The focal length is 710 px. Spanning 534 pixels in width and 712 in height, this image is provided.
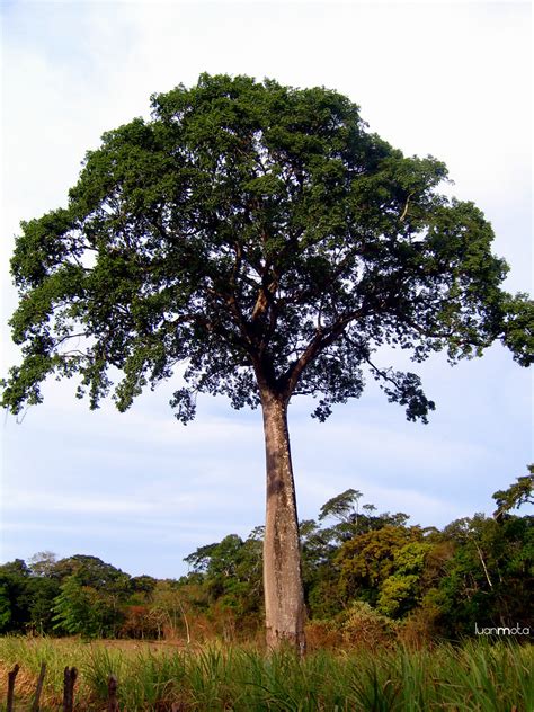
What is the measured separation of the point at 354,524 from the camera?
3148 centimetres

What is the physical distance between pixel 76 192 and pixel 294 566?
9.70 metres

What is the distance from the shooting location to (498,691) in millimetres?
5465

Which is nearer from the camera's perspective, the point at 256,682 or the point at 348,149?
the point at 256,682

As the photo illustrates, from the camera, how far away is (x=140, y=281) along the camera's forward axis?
610 inches

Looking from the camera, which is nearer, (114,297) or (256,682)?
(256,682)

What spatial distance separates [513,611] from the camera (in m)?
21.4

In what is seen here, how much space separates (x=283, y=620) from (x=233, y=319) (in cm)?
690

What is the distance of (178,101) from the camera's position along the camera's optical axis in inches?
646

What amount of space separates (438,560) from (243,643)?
58.2ft

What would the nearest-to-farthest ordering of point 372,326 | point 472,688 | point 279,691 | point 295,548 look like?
point 472,688 < point 279,691 < point 295,548 < point 372,326

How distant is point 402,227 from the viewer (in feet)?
52.9

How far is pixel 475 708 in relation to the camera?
4906mm

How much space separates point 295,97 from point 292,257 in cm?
388

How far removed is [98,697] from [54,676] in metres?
1.95

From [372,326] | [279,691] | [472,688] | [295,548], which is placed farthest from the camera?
[372,326]

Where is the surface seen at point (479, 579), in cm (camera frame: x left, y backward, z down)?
(-693, -2317, 730)

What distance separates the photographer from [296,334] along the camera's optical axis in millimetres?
18969

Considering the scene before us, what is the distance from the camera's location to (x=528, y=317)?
1591 centimetres

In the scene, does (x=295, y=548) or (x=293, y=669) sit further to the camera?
(x=295, y=548)

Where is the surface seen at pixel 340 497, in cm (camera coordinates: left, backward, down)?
(-337, -3241, 645)

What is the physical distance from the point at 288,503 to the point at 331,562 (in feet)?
52.8

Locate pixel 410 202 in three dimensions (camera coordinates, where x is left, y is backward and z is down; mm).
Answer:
(-3312, -16375, -3545)
